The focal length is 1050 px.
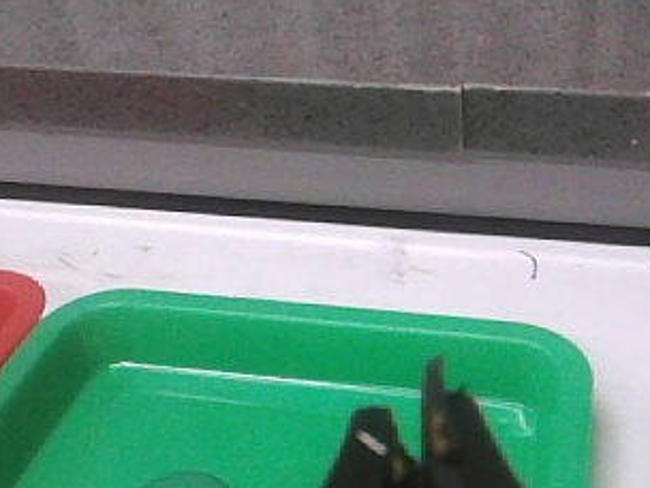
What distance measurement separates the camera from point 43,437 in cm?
48.0

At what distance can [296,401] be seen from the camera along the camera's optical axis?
490mm

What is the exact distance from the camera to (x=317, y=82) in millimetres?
562

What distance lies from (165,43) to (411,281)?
0.20m

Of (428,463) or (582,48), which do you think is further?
(582,48)

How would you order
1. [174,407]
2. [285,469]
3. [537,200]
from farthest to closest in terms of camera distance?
[537,200]
[174,407]
[285,469]

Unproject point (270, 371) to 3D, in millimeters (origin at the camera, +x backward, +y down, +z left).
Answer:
(-504, 60, 25)

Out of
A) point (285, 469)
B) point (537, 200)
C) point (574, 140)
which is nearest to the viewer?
point (285, 469)

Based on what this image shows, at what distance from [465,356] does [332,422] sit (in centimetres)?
6.7

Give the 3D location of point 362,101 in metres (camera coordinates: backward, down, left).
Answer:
(-0.560, -0.076, -0.020)

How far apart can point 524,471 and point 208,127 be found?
26.9 cm

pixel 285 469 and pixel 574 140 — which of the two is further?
pixel 574 140

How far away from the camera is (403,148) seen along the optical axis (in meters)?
0.57

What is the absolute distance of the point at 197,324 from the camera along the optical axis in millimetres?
507

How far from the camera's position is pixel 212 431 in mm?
479

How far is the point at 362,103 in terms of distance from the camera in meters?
0.56

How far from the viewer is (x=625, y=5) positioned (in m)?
0.61

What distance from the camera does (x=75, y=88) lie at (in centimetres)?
60.9

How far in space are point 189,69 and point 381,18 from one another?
4.77 inches

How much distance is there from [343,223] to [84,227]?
0.506ft

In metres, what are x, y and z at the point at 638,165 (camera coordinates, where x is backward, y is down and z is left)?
(-0.540, -0.041, -0.164)

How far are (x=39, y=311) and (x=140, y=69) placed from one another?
0.15 m
